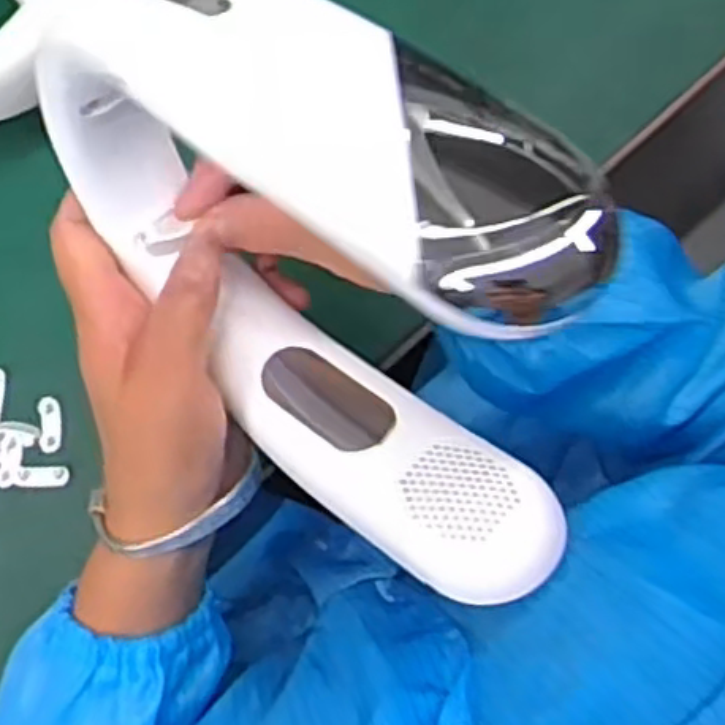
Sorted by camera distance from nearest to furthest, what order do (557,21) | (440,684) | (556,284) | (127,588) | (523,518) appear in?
1. (556,284)
2. (523,518)
3. (440,684)
4. (127,588)
5. (557,21)

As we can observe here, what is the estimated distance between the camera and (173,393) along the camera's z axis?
35.8cm

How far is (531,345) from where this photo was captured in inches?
15.57

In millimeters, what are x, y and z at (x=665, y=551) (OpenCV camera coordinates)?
(106, 66, 355)

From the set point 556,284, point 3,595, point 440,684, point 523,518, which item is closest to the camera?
point 556,284

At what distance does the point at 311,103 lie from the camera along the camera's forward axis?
0.242 m

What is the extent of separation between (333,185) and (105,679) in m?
0.242

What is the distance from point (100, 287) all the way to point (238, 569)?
1.066 feet

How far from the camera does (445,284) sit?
8.67 inches

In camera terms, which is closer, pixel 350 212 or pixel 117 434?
pixel 350 212

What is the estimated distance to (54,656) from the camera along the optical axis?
403 mm

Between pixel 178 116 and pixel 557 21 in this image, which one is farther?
pixel 557 21

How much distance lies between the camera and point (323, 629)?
0.437 metres

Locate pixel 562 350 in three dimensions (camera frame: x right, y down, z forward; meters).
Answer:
(0.078, -0.005, 0.393)

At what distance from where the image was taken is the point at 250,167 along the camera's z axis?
24.5 cm

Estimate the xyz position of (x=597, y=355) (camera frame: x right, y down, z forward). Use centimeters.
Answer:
(9.2, -0.3, 39.3)

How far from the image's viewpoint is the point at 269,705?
0.401 meters

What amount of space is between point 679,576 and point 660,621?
21 millimetres

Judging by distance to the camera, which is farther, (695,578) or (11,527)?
(11,527)

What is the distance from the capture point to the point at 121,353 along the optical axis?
369 mm

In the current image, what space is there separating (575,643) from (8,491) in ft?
1.029

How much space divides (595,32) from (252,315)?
0.352m

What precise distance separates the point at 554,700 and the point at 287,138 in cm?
20.1
